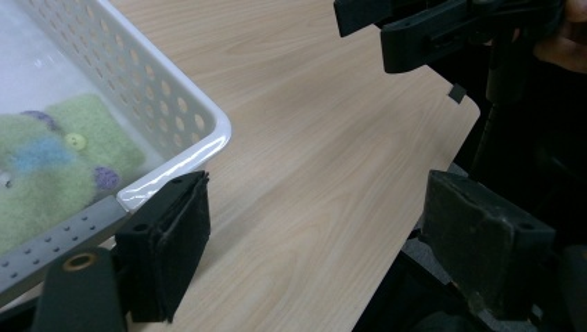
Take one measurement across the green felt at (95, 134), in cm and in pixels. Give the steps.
Actual span ≈ 5.7 cm
Edge pixels: (68, 100), (128, 174)
Apparent span = √((128 - 68)² + (174 - 100)²) = 95 px
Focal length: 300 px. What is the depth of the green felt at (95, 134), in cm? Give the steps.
Depth = focal length · actual span / apparent span = 300 · 5.7 / 95 = 18.0 cm
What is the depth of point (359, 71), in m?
0.38
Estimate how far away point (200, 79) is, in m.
0.28
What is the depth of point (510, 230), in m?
0.06
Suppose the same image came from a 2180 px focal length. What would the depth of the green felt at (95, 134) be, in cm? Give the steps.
Depth = focal length · actual span / apparent span = 2180 · 5.7 / 95 = 130.8 cm
